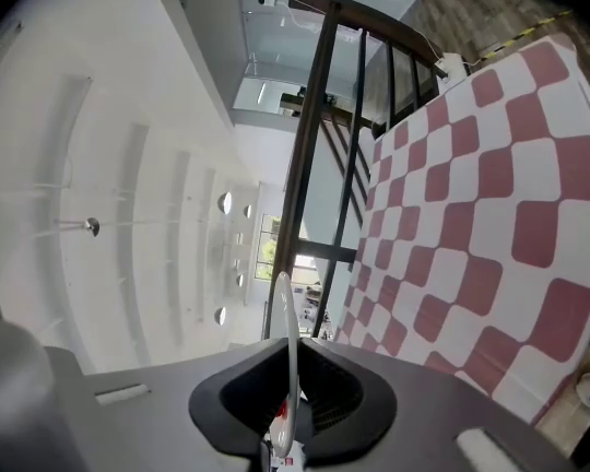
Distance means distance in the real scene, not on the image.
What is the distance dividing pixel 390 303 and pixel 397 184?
0.320 metres

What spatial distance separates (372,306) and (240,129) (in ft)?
12.048

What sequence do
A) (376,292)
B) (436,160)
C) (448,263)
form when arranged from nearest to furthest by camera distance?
(448,263) → (436,160) → (376,292)

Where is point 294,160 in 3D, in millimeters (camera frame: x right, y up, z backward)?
(-3, 286, -600)

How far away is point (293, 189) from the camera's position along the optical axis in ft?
1.967

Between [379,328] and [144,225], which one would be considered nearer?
[379,328]

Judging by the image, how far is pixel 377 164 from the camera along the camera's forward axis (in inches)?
20.55

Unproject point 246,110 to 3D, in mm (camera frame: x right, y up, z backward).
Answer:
(-945, 2468, -2818)

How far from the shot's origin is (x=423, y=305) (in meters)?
0.258

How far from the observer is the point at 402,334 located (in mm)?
284

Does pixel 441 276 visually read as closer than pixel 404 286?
Yes

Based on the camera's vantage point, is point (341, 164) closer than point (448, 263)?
No

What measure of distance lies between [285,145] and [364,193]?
2285mm

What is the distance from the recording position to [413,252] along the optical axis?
1.046ft

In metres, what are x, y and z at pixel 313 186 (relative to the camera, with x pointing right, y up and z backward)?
(0.226, 0.633, -2.065)

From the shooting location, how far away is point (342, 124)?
2095mm

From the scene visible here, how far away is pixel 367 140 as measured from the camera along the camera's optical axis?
6.841 feet

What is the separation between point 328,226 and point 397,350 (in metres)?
1.817

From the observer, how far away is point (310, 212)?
2.058 m

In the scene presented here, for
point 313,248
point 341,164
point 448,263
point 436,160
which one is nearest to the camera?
point 448,263

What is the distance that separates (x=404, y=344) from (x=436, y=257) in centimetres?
19.7

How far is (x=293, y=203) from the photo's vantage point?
60.1 centimetres

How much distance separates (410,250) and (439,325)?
17.2 cm
